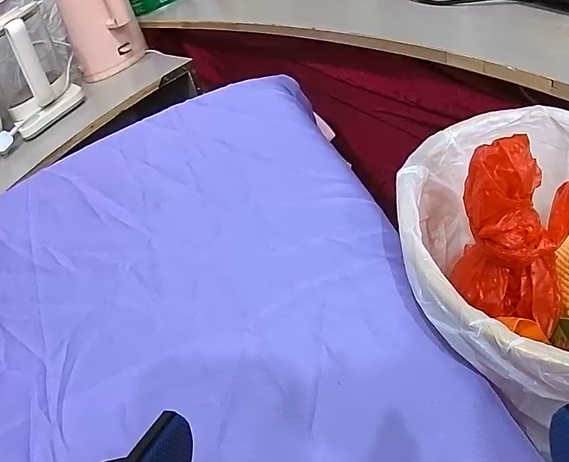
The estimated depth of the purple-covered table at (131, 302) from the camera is 0.316 m.
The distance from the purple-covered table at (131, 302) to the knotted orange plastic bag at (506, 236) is 0.264 m.
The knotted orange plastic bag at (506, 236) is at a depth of 0.264 m.
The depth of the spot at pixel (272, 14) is 0.628 m.
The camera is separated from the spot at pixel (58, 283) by 0.355 m.
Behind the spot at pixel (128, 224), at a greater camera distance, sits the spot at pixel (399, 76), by 0.155 m.
